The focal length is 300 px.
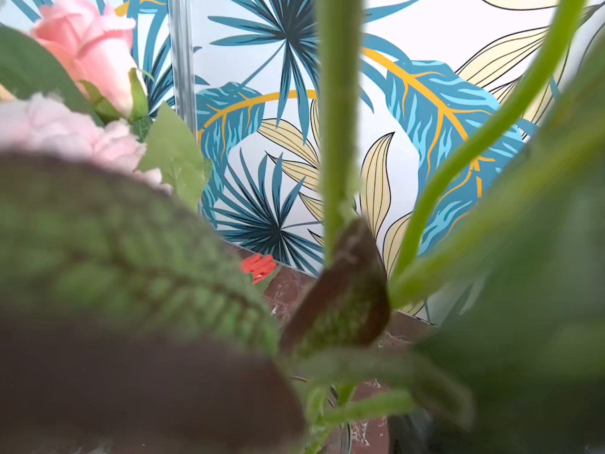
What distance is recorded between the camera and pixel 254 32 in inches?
24.09

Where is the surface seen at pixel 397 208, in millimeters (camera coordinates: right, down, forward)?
(204, -37, 633)

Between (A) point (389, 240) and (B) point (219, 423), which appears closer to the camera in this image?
(B) point (219, 423)

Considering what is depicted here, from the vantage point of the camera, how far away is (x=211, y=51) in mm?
670

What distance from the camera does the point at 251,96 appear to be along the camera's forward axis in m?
0.671

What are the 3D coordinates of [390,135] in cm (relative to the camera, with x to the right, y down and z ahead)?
(17.2, -16.8, 57.8)

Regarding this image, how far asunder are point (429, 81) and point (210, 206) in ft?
2.042

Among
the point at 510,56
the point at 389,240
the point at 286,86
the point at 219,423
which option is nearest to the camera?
the point at 219,423

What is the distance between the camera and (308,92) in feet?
2.010

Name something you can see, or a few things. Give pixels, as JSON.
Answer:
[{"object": "green stems", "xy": [315, 417]}]

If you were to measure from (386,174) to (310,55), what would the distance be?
26.5cm

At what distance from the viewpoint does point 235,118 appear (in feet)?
2.335

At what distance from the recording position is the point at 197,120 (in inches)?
30.04

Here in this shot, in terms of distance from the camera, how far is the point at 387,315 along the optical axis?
7.2 cm

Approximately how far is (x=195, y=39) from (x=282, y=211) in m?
0.412

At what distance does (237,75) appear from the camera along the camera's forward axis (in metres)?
0.666

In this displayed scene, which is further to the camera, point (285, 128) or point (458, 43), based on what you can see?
point (285, 128)
